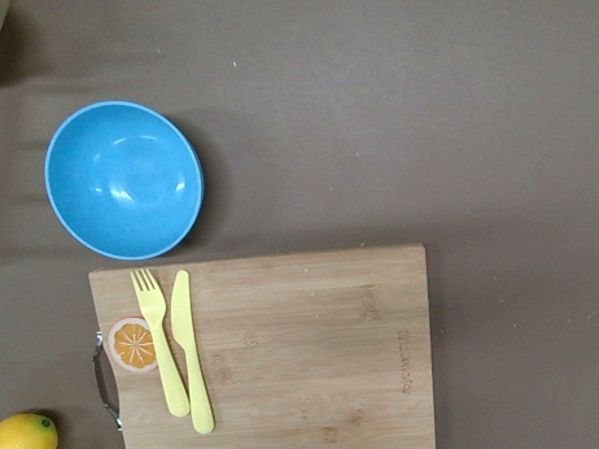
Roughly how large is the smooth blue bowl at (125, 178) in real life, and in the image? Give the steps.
Real size: about 13.5 cm
Edge pixels: (64, 121), (182, 239)
Size in the image = sqrt((182 - 64)^2 + (239 - 121)^2) = 167 px
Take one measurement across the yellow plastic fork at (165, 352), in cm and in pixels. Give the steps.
Real size: about 15.5 cm
Edge pixels: (142, 269), (184, 415)
Size in the image = sqrt((184 - 142)^2 + (415 - 269)^2) = 152 px
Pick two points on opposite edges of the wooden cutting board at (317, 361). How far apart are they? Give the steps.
Real size: about 31.9 cm
Edge pixels: (116, 375), (429, 354)
Size in the image = sqrt((429 - 116)^2 + (375 - 354)^2) = 314 px
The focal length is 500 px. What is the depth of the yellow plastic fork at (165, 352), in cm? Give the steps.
Distance = focal length * real size / size in the image = 500 * 15.5 / 152 = 51.0 cm
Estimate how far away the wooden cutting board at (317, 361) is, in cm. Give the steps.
Distance = focal length * real size / size in the image = 500 * 31.9 / 314 = 50.8 cm
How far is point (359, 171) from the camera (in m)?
0.476
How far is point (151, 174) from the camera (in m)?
0.464
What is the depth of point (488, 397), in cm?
52.8
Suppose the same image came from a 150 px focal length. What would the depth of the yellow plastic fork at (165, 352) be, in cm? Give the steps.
Distance = focal length * real size / size in the image = 150 * 15.5 / 152 = 15.3 cm
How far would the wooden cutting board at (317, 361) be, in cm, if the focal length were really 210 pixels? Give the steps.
Distance = focal length * real size / size in the image = 210 * 31.9 / 314 = 21.3 cm
